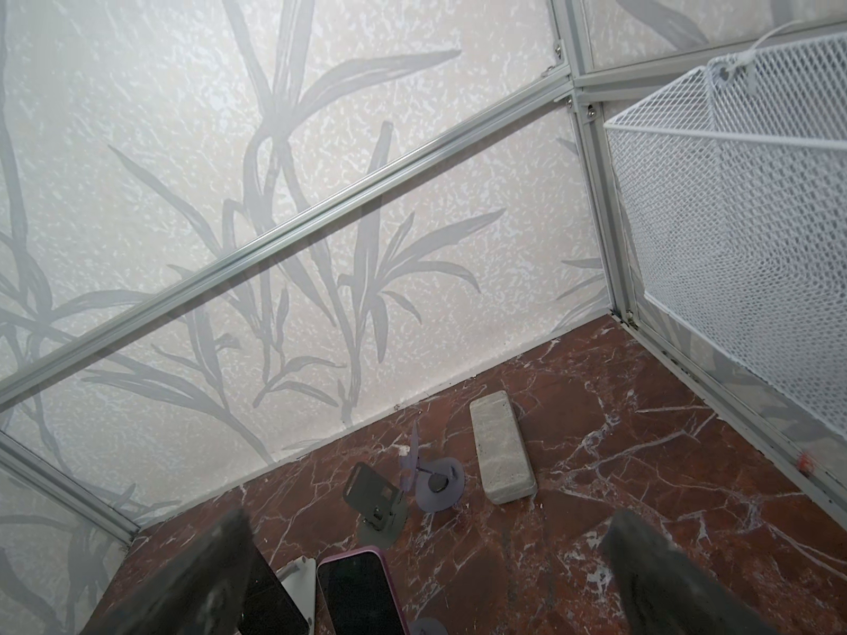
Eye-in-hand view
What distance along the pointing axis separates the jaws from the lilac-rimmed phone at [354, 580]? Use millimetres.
approx. 136 millimeters

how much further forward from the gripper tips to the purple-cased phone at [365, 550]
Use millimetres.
approx. 148 millimeters

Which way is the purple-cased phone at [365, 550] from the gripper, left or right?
left

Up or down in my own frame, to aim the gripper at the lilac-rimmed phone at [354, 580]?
down

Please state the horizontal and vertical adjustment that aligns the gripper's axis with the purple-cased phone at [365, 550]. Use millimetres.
left 59 millimeters, down 243 millimeters

